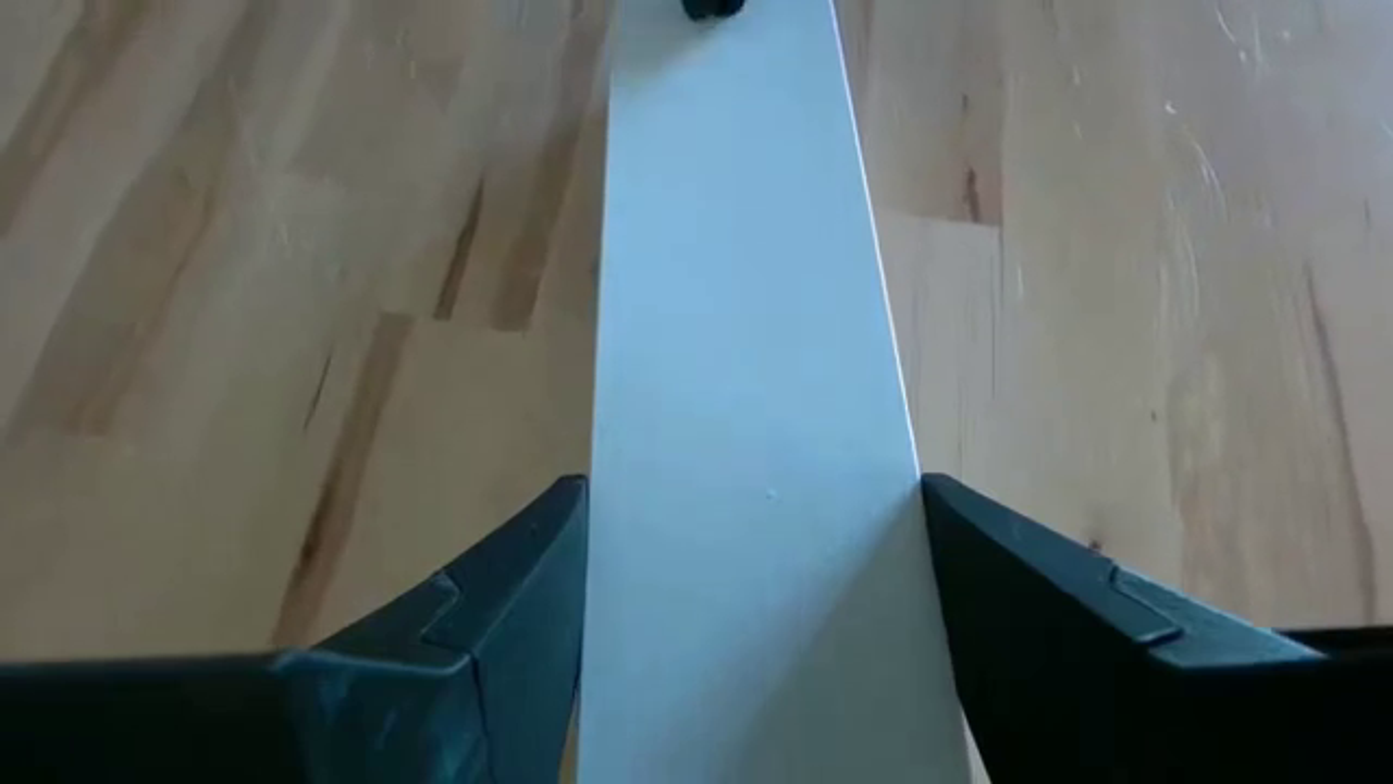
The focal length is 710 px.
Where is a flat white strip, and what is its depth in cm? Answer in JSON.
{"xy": [741, 436], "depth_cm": 10.3}
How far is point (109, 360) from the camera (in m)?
0.19
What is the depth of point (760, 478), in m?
0.10
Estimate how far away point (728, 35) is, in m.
0.15
